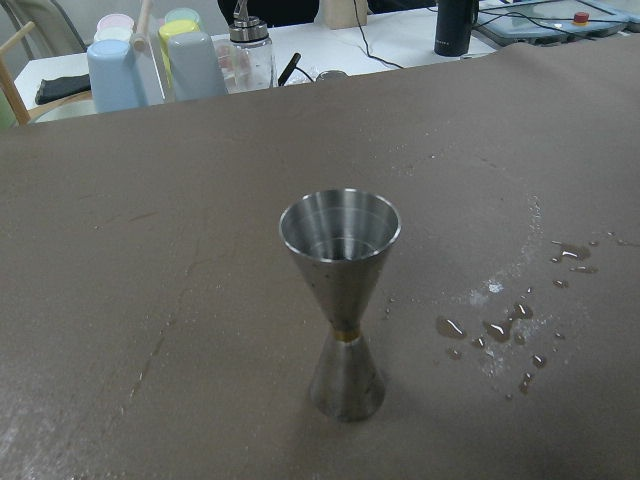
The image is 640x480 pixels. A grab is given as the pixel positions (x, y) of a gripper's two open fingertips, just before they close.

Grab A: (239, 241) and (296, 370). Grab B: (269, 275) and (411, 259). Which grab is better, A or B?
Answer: B

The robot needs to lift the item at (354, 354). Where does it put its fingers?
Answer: [[261, 271], [421, 267]]

